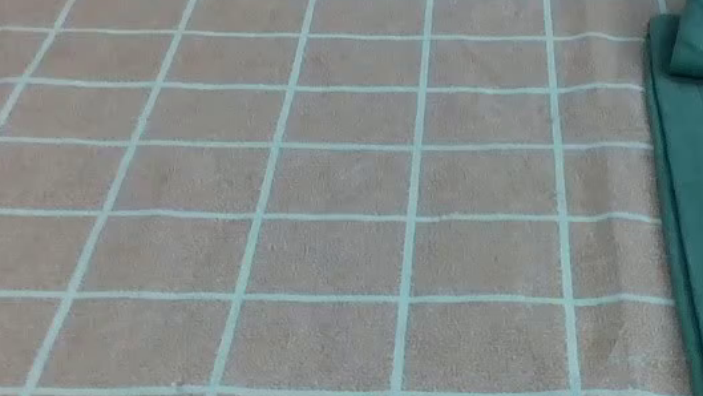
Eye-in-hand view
(1) Please estimate how far the surface at 663,265 lies from the surface at 659,289.
Solution: 0.012 meters
(2) How far away does the surface at 312,356 sit from the point where this was shot?
Solution: 0.334 meters
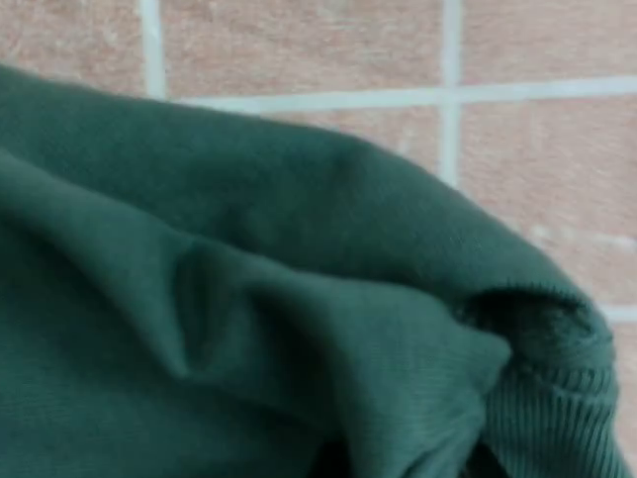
(3) Please estimate how far the surface at 247,237 lies from the surface at 396,257.
Solution: 0.022 meters
(4) How far away does the surface at 49,430 sit from the point where this was shot?
Solution: 0.129 meters
